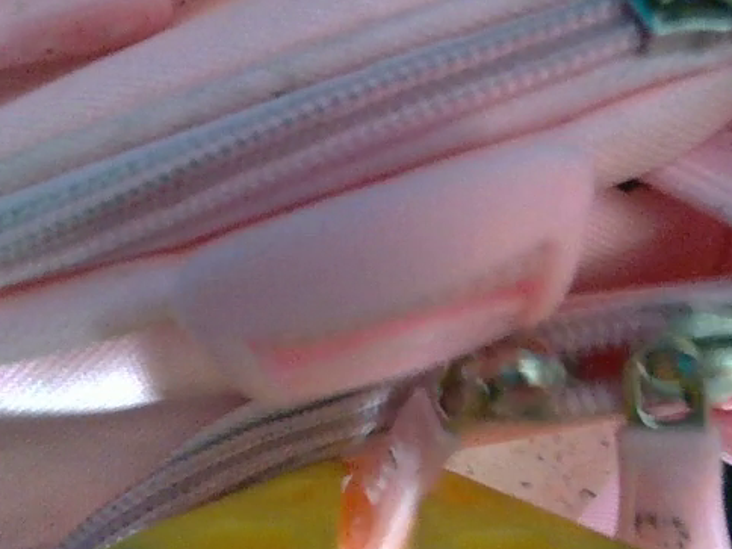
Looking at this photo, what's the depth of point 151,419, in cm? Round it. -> 10 cm
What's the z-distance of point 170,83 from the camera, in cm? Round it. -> 8 cm
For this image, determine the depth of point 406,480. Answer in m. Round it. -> 0.09 m
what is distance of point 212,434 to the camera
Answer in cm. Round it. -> 10 cm
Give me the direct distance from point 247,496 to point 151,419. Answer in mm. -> 27 mm
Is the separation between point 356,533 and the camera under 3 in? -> No
